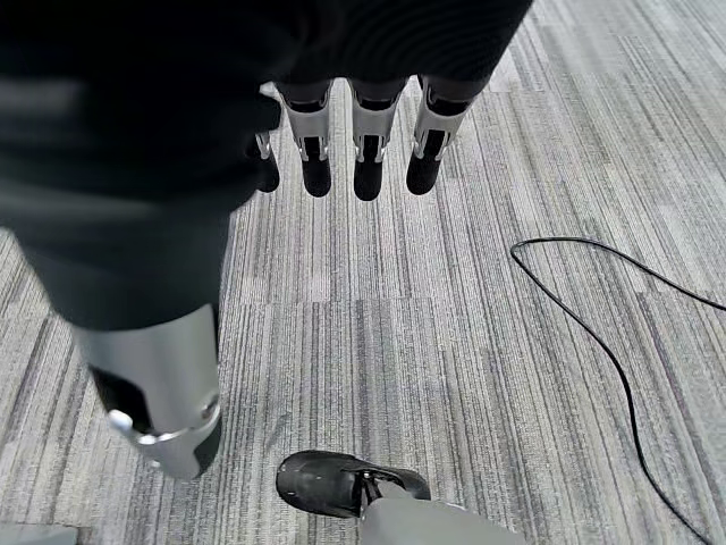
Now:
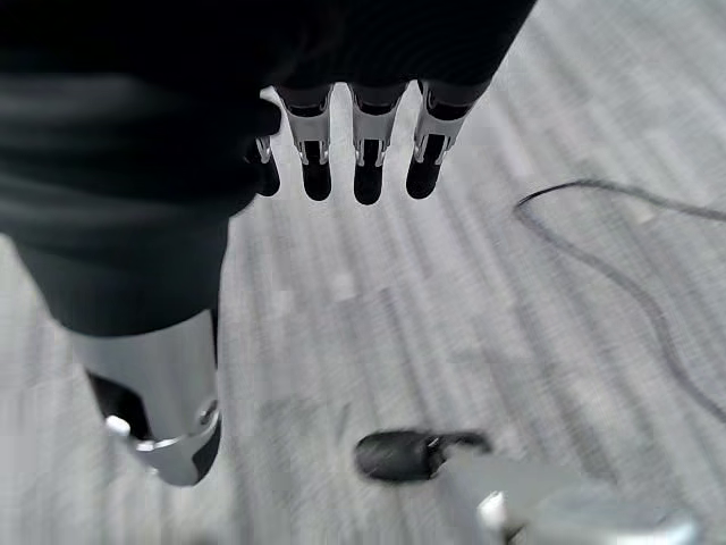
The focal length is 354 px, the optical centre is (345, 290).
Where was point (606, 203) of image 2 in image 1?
[604, 265]
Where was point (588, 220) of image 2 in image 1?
[580, 279]
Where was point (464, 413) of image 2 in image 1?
[408, 450]
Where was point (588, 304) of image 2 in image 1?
[562, 364]
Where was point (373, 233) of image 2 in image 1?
[362, 241]
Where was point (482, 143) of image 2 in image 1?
[493, 179]
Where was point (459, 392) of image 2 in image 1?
[410, 424]
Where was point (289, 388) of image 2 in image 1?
[234, 380]
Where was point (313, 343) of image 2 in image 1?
[272, 338]
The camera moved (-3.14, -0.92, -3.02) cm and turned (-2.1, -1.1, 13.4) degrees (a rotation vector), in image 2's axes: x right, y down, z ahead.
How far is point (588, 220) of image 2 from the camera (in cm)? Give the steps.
Match in image 1: (580, 279)
Lens distortion: small
Corrected for the turn = (580, 279) rotated by (2.1, 1.1, -13.4) degrees = (580, 210)
Shift in y = 210 - 220 = -10 px
Pixels from centre = 210 - 290 = -80 px
Depth = (focal length * move down - pixels from centre * move ahead) / shift = (354 * (-0.92) - (-80) * (-3.02)) / (-10) = (-325.68 - 241.6) / (-10) = -567.28 / (-10) = 56.7 cm
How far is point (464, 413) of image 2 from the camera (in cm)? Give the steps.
Match in image 1: (408, 450)
Lens distortion: small
Corrected for the turn = (408, 450) rotated by (2.1, 1.1, -13.4) degrees = (448, 416)
Shift in x = 448 - 464 = -16 px
Pixels from centre = 448 - 345 = 103 px
Depth = (focal length * move right - pixels from centre * move ahead) / shift = (354 * (-3.14) - 103 * (-3.02)) / (-16) = (-1111.56 - (-311.06)) / (-16) = -800.5 / (-16) = 50.0 cm
